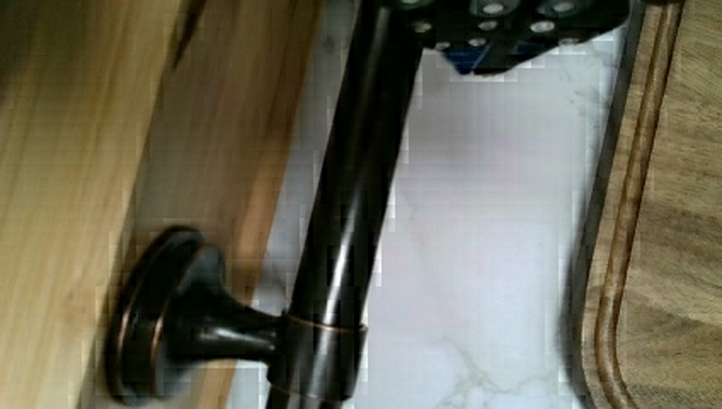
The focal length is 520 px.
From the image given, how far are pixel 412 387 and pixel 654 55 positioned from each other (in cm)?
17.2

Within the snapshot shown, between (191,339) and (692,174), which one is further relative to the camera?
(692,174)

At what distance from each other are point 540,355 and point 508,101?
110mm

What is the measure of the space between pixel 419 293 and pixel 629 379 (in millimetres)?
89

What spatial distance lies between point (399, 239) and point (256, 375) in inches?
3.33

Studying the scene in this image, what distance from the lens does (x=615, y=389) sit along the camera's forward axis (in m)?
0.209

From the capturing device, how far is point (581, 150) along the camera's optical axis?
22.7 centimetres

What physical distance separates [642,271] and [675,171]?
0.043 meters

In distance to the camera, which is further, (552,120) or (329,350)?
(552,120)

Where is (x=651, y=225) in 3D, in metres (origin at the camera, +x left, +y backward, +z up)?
(-0.115, -0.214, -0.011)

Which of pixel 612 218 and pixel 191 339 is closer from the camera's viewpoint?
pixel 191 339

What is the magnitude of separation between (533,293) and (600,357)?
34 millimetres

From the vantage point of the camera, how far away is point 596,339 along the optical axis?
211mm

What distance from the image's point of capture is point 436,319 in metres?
0.227

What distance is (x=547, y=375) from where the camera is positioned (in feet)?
0.722

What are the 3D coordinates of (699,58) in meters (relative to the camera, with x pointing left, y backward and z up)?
(-0.137, -0.219, 0.058)

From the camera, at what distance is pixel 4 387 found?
10.1cm

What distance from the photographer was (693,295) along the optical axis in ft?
0.693

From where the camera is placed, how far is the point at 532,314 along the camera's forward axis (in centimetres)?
22.3

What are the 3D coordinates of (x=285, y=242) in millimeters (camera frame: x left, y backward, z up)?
(37, -231, -19)

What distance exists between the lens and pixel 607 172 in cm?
21.9
